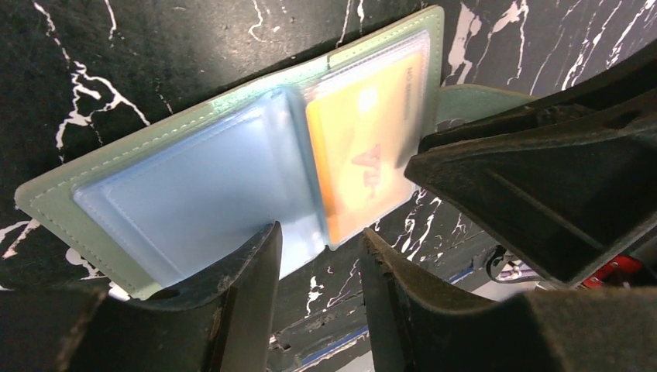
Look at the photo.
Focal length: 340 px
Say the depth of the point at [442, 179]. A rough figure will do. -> 15 cm
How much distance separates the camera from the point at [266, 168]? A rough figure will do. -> 13 cm
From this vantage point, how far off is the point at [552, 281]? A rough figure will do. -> 13 cm
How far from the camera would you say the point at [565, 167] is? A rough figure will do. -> 12 cm
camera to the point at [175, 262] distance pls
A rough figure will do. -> 13 cm
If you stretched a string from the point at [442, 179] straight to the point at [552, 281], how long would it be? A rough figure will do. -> 6 cm
